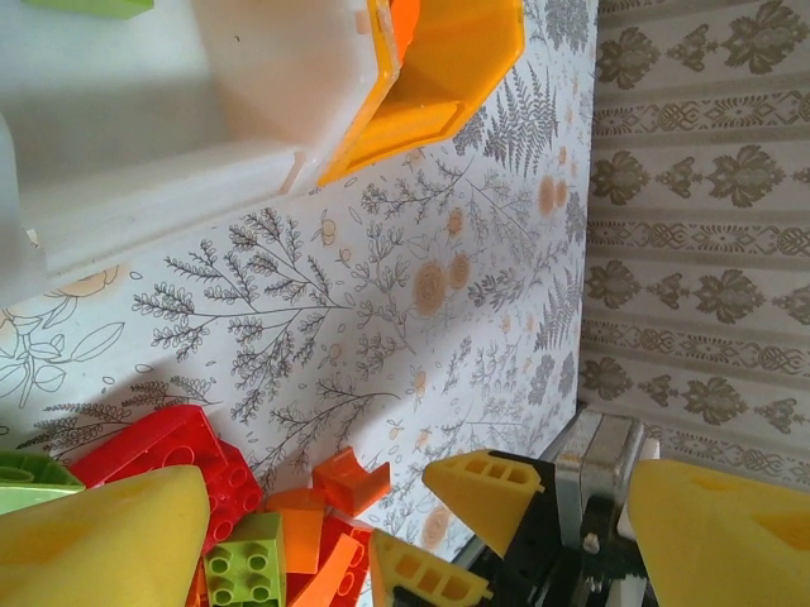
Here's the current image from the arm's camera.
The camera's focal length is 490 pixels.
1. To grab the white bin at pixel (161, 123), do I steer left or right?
Left
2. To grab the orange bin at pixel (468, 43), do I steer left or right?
Right
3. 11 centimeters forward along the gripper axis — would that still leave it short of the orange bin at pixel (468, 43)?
Yes
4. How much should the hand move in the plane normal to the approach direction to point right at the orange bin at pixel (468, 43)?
Right 3 centimeters, up 8 centimeters
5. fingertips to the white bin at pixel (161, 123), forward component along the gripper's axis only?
About 13 centimeters
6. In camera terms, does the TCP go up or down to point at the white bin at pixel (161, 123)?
Up
